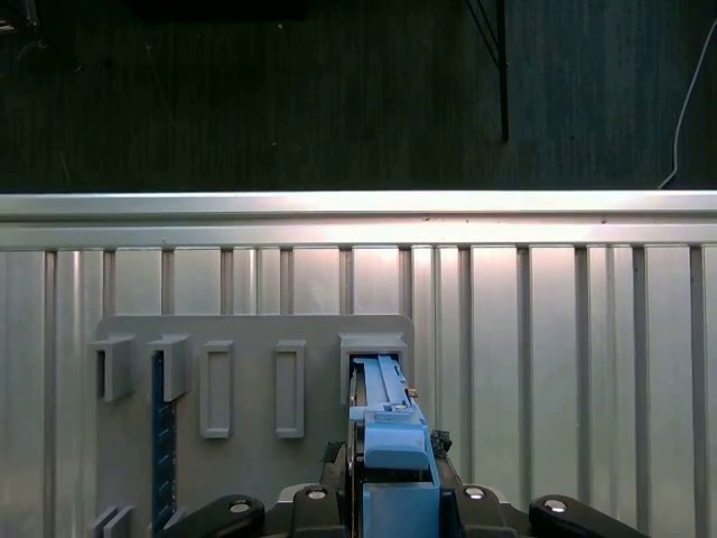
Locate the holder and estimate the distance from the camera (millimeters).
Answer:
[376,356], 254 millimeters

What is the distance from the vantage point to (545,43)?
1.152 m

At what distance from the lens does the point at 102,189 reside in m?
1.113

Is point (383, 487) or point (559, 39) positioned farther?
point (559, 39)

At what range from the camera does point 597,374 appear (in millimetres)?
296

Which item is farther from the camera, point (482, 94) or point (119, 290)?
point (482, 94)

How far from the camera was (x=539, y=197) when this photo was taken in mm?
298

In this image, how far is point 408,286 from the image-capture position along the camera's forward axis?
29.8 cm

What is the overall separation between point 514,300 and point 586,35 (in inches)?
46.72

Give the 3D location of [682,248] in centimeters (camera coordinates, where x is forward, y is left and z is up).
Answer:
(29.9, -22.1, 1.8)

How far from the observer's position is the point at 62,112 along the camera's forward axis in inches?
43.85

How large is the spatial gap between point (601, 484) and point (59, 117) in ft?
4.420

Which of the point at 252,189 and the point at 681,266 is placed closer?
the point at 681,266

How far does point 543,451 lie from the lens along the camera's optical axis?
0.968 ft

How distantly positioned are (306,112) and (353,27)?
0.830ft

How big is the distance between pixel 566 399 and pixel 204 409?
9.34 inches

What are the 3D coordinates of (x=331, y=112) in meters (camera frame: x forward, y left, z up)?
(1.123, 0.071, 0.410)

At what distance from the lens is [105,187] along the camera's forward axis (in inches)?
43.80
